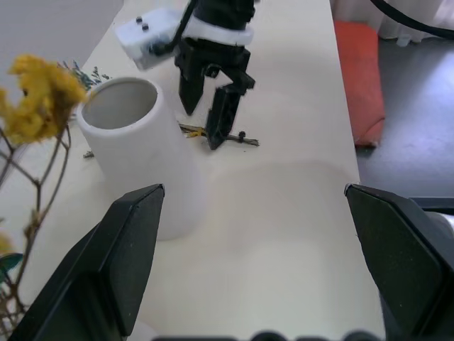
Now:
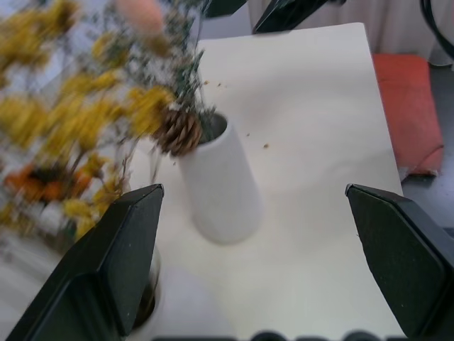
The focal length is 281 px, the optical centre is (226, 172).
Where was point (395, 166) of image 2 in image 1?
[349, 146]
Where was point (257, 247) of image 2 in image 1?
[198, 240]
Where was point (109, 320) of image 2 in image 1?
on the gripper
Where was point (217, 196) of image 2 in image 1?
hidden
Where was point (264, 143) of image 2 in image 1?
hidden
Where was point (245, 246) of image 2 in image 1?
[184, 239]
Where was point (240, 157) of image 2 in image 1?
[174, 139]
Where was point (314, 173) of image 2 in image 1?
[265, 153]
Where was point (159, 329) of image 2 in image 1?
out of view
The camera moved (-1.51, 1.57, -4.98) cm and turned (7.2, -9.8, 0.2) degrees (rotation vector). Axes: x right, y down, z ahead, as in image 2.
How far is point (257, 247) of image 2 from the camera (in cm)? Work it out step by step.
Same point in image 1: (198, 240)
Lens distortion: small
Without the rotation = (198, 240) rotated by (-7.2, 9.8, -0.2) degrees = (246, 279)
Shift in y = 279 - 247 = 32 px
Pixels from centre = 279 - 172 = 107 px
Depth = (focal length * move down - pixels from centre * move ahead) / shift = (281 * 1.57 - 107 * (-4.98)) / 32 = (441.17 - (-532.86)) / 32 = 974.03 / 32 = 30.4 cm
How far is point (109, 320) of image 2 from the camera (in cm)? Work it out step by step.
Same point in image 1: it moves with the camera, so can't triangulate
Depth by eye ≈ 6.4 cm
